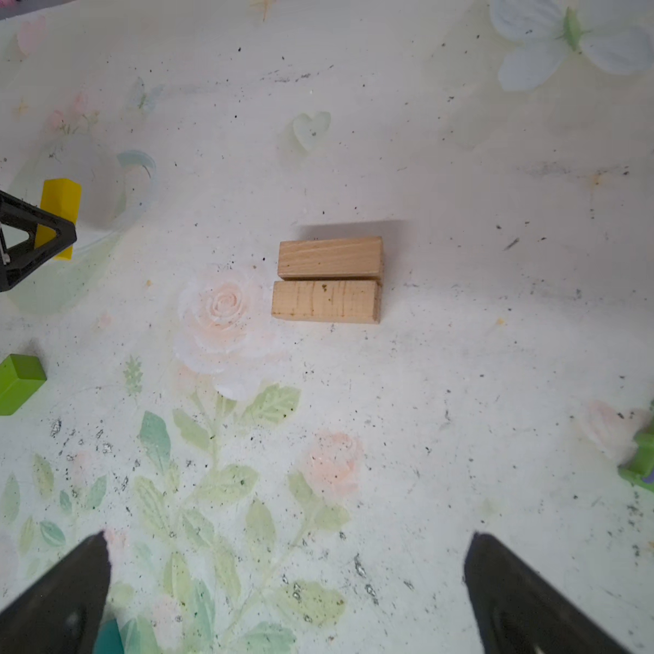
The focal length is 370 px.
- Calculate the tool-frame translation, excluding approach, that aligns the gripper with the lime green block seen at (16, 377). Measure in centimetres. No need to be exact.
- Shift 26 centimetres left and 10 centimetres down.
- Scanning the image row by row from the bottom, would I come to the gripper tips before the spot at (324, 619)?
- No.
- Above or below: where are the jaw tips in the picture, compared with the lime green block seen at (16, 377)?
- In the picture, the jaw tips are below the lime green block seen at (16, 377).
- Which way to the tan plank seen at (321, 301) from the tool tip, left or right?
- Going by the photo, right.
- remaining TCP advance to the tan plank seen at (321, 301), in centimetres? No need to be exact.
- 18 centimetres in the pointing direction.
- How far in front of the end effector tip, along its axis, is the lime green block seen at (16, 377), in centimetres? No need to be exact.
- It's 25 centimetres.
